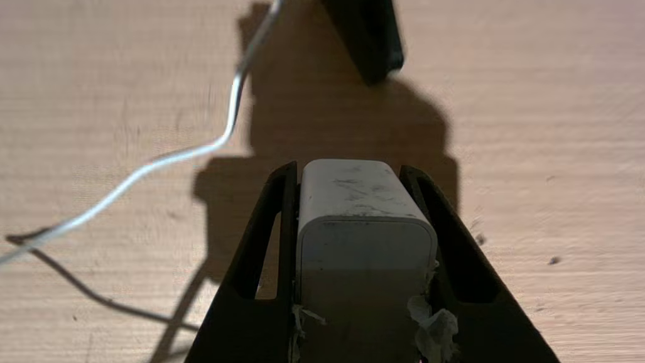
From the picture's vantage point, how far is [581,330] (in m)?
0.204

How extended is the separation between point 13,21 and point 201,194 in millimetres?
142

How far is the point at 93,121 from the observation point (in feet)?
0.707

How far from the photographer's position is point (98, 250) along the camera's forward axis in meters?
0.204

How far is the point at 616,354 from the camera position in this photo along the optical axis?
203 mm

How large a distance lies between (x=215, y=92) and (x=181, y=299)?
0.107 metres

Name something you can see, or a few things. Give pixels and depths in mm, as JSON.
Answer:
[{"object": "adapter", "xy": [365, 240], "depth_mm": 91}]

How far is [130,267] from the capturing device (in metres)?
0.203

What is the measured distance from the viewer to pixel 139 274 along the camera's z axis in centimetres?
20.3

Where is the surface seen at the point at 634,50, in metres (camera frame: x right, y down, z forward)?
(0.168, -0.070, 0.224)

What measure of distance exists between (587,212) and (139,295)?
0.770ft

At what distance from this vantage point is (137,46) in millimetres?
220

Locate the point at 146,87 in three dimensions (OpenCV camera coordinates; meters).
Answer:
(-0.094, -0.050, 0.217)

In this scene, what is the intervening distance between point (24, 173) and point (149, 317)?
10.1 centimetres

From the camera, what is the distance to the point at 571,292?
0.207m
